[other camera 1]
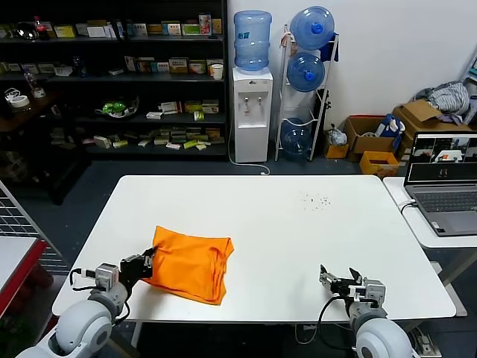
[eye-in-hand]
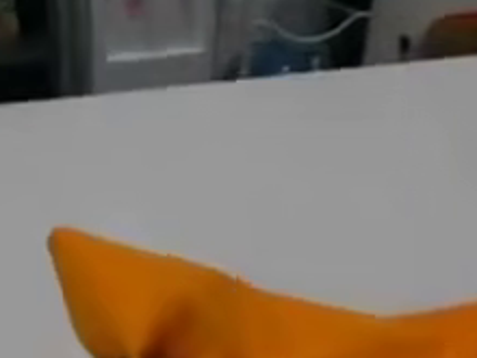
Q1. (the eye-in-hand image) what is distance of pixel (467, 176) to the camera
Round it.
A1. 0.53 m

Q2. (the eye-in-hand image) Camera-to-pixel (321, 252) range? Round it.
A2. 0.44 m

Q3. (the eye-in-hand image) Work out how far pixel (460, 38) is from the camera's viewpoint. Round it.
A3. 2.33 m

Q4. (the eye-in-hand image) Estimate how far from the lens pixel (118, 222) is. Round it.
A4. 0.46 m

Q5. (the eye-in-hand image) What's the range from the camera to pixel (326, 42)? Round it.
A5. 2.00 m

